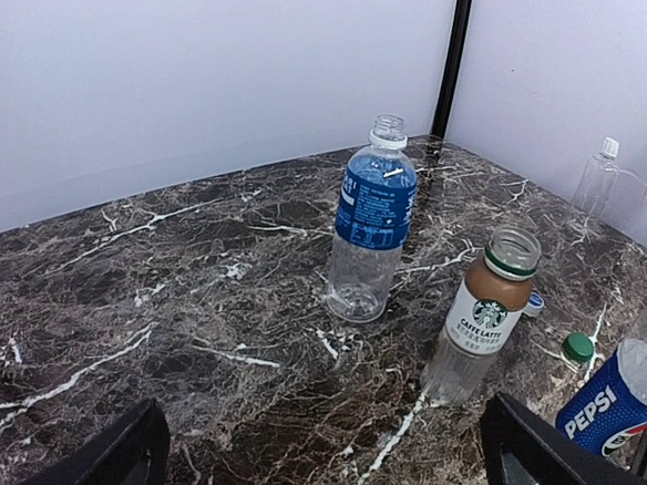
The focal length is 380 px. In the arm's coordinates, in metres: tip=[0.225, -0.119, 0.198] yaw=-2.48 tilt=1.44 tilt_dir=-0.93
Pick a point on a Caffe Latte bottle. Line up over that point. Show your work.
Caffe Latte bottle: at (485, 313)
Spot straight below the gripper: below the image
Offset right in the image ≈ 0.120 m
Offset up in the image ≈ 0.120 m
Image right, in the arm's axes = (cos(yaw), sin(yaw)) = (cos(-2.48), sin(-2.48)) = (-0.789, -0.614)
Image up, in the arm's axes = (-sin(yaw), cos(yaw)) = (0.614, -0.789)
Move = offset right × image right + offset up × image up = 0.120 × (-0.789, -0.614) + 0.120 × (0.614, -0.789) = (-0.021, -0.168) m
New position = tip + move = (0.225, -0.119) + (-0.021, -0.168) = (0.204, -0.287) m
Distance to move = √((-0.021)² + (-0.168)²) = 0.169 m
Lined up already (within 0.02 m)? 0.169 ≥ 0.02, so no
